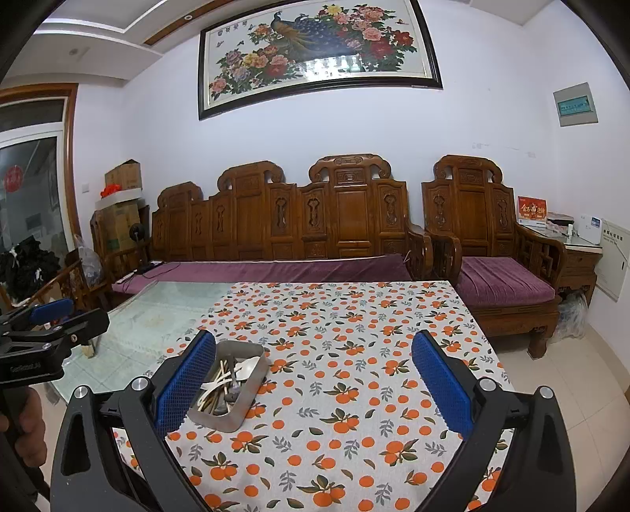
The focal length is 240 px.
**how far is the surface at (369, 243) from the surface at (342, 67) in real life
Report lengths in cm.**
Approx. 122.4 cm.

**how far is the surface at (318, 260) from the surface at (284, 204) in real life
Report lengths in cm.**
Approx. 44.9 cm.

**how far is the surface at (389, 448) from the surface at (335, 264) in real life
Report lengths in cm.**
Approx. 114.8 cm.

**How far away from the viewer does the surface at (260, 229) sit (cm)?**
Approx. 161.8 cm.

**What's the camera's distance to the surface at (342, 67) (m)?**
Approx. 1.218 m.

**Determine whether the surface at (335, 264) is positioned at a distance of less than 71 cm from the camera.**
No.

